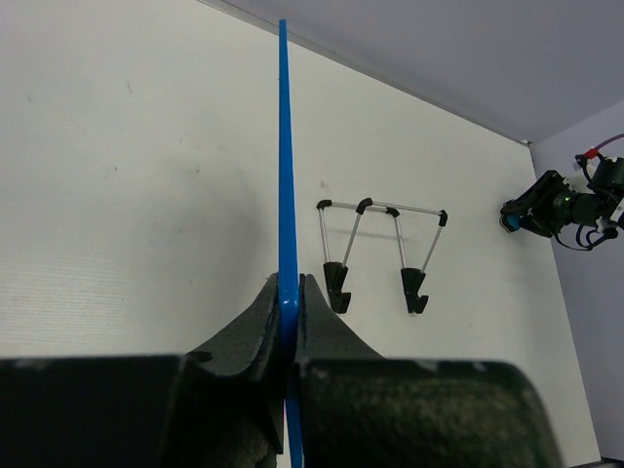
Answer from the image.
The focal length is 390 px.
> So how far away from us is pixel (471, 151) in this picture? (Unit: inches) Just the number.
33
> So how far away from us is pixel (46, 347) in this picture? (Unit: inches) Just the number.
14
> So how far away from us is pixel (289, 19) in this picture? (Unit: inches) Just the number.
25
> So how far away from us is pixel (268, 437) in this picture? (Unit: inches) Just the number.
3
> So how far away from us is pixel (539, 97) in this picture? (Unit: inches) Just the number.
33
